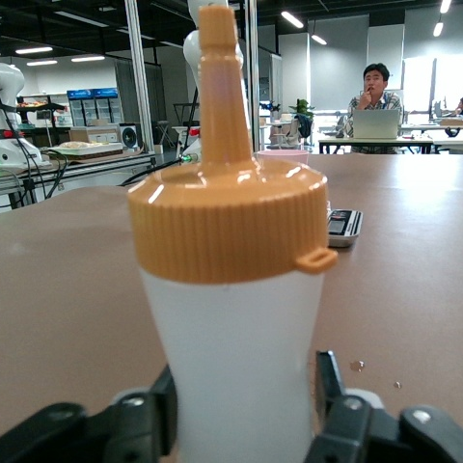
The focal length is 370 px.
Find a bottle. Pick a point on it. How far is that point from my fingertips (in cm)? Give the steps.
Where the fingertips would meet: pixel (256, 369), depth: about 16.4 cm
Bottle: pixel (235, 327), depth: about 9.0 cm
Forward = object depth - fingertip depth = 9.0 - 16.4 = -7.4 cm
Right of the fingertips: about 0.0 cm
Down from the fingertips: about -3.7 cm
Total distance = sqrt(forward^2 + right^2 + down^2) = sqrt((-7.4)^2 + 0.0^2 + (-3.7)^2) = 8.3 cm
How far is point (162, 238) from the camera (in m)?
0.085
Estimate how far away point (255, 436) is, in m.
0.101
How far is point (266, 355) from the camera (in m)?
0.095
